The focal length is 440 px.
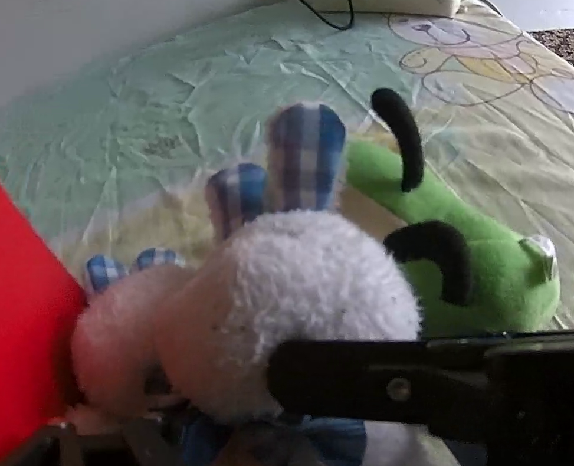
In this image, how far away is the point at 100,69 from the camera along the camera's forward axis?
0.483 meters

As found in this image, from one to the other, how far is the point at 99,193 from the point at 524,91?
34.6 cm

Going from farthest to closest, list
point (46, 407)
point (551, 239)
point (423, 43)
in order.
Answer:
1. point (423, 43)
2. point (551, 239)
3. point (46, 407)

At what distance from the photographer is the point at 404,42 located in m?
0.385

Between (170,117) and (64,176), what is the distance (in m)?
0.105

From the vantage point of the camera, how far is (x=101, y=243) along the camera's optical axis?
0.280m

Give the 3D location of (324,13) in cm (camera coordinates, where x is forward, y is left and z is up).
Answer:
(45.5, -3.5, 25.0)

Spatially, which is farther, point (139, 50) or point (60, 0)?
point (139, 50)

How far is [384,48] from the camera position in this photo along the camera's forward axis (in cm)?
38.2

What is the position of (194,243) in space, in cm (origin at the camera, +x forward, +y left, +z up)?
(26.1, 5.6, -0.6)

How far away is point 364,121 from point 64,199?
242mm

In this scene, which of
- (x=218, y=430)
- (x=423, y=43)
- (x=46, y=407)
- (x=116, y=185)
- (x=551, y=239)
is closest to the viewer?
(x=218, y=430)

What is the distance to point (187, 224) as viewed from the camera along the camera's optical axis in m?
0.274

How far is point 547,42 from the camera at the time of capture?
0.607 metres

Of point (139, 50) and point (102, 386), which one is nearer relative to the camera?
point (102, 386)

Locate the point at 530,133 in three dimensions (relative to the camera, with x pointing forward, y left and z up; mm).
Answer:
(278, -172, 78)

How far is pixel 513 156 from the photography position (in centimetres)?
26.4

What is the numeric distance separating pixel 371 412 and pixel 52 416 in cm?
11.6

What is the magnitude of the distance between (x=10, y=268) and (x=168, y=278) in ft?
0.209

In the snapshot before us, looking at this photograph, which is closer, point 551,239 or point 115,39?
point 551,239

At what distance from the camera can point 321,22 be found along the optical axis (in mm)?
439

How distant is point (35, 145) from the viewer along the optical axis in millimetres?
400

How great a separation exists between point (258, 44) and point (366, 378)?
410mm
